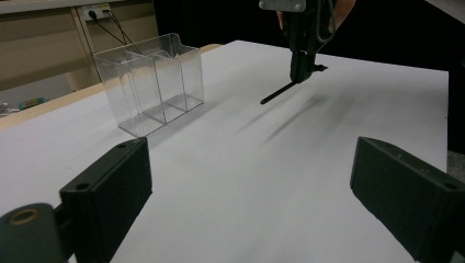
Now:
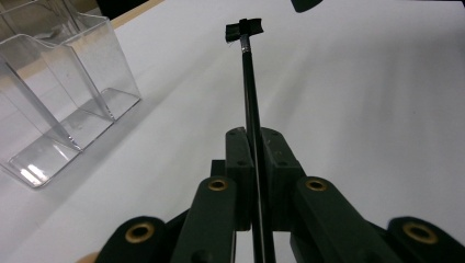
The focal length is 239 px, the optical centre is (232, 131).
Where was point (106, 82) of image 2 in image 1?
[189, 85]
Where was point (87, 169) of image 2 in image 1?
[168, 133]
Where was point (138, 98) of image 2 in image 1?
[202, 101]
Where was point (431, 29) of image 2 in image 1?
[421, 84]
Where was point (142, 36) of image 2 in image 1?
[204, 67]
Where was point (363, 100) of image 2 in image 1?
[356, 120]
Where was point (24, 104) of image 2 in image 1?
[151, 86]
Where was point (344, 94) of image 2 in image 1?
[344, 116]
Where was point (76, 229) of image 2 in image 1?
[163, 159]
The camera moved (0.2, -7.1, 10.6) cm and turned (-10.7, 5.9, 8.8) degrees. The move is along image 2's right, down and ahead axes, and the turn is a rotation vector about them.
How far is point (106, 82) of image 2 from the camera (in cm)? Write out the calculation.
Match in image 1: (189, 85)
Lens distortion: small
Corrected for the turn = (189, 85) rotated by (10.7, -5.9, -8.8) degrees = (149, 45)
Parallax in x = 149 − 106 = 43 px
Pixels from centre = 149 − 232 = -83 px
Depth = (focal length × move right − pixels from centre × move ahead) / parallax = (239 × 0.2 − (-83) × 10.6) / 43 = (47.8 − (-879.8)) / 43 = 927.6 / 43 = 21.6 cm
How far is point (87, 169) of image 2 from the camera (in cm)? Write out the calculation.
Match in image 1: (168, 133)
Lens distortion: small
Corrected for the turn = (168, 133) rotated by (10.7, -5.9, -8.8) degrees = (137, 100)
Parallax in y = 100 − 169 = -69 px
Pixels from centre = 100 − 131 = -31 px
Depth = (focal length × move down − pixels from centre × move ahead) / parallax = (239 × (-7.1) − (-31) × 10.6) / (-69) = (-1696.9 − (-328.6)) / (-69) = -1368.3 / (-69) = 19.8 cm
